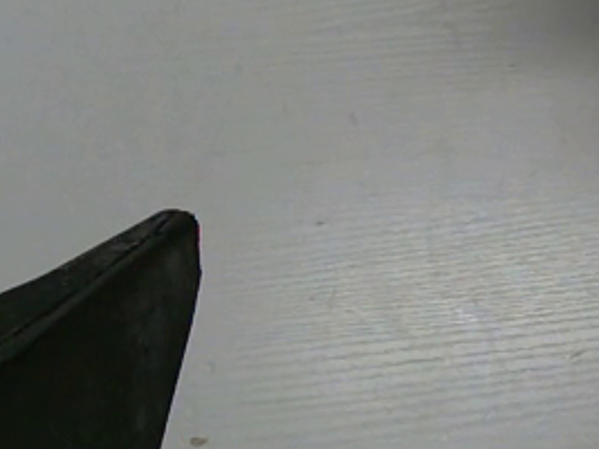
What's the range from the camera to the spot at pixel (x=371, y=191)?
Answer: The spot at pixel (x=371, y=191) sits about 39.5 cm away.
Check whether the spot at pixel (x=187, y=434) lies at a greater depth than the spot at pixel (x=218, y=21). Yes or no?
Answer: no
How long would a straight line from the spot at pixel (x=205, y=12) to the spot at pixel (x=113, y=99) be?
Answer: I'd say 6.1 cm.
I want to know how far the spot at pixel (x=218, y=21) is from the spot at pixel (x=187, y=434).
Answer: About 19.1 cm, straight-line.
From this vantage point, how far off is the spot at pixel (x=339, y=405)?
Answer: The depth is 36.9 cm.
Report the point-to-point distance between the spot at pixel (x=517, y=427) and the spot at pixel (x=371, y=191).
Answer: Close to 11.8 cm.
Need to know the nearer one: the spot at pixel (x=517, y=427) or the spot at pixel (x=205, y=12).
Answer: The spot at pixel (x=517, y=427) is nearer.
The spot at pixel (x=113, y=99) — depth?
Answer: I'd say 42.7 cm.
